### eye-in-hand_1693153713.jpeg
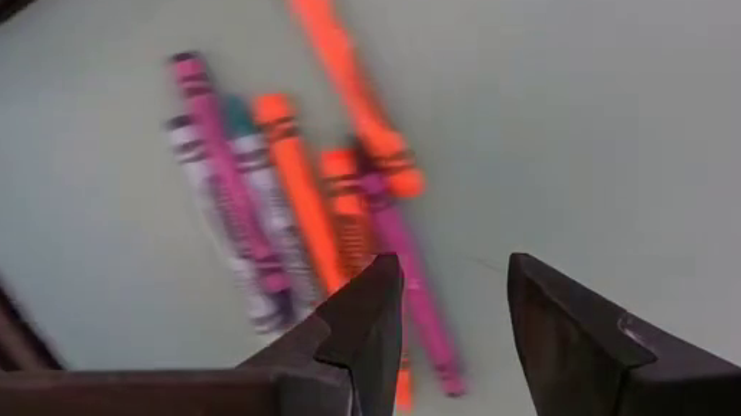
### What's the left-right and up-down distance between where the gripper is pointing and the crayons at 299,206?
Left by 1.7in, then up by 0.3in

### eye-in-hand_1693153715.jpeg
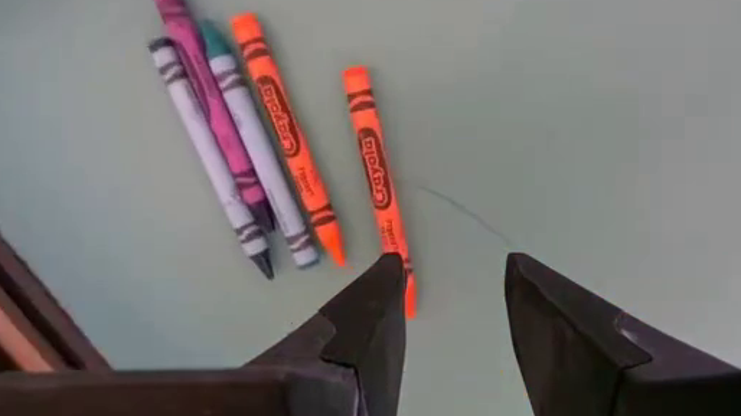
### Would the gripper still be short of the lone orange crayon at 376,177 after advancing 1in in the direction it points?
Yes

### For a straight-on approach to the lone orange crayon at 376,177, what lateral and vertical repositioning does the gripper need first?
Left by 0.9in, then up by 0.3in

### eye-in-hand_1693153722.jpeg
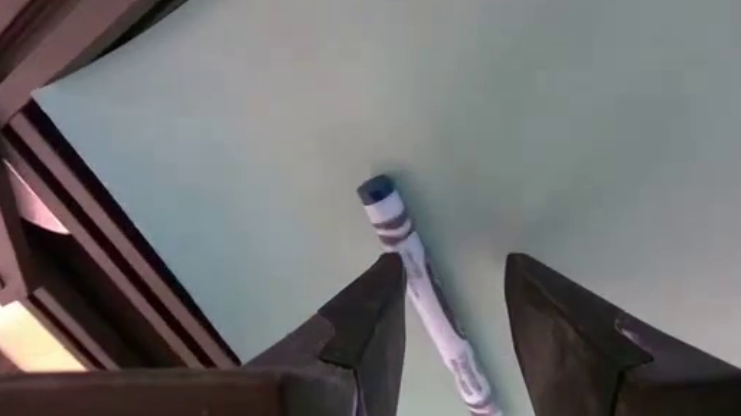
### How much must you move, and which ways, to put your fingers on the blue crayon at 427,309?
Left by 0.3in, then down by 0.4in, then forward by 0.1in

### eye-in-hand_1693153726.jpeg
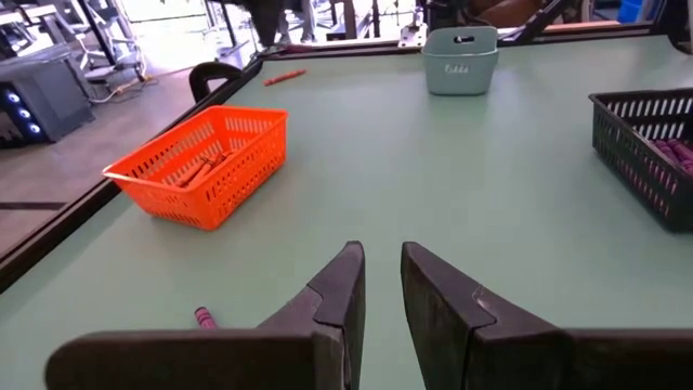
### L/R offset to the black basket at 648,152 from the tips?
Right by 9.0in

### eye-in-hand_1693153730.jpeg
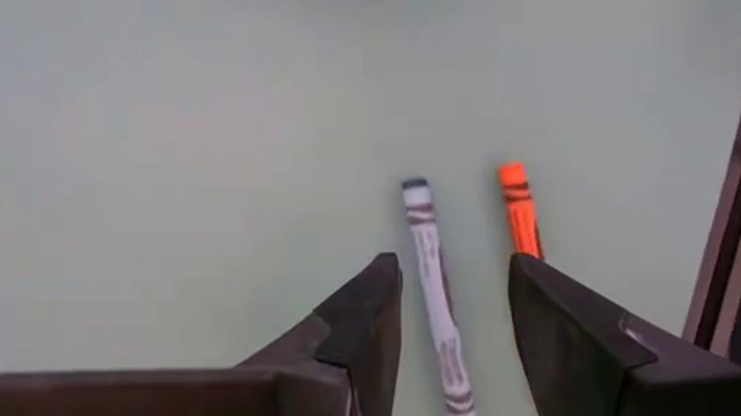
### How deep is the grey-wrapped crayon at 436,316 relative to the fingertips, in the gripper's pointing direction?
1.6in

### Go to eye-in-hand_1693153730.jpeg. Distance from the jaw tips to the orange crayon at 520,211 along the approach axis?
2.0in

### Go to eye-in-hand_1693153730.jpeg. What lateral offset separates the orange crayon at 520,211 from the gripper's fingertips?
Right by 1.0in

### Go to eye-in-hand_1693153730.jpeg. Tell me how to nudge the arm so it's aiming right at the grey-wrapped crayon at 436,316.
Left by 0.1in, then down by 1.5in

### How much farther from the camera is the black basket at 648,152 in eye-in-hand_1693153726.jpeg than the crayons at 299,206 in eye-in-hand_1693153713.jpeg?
5.7in

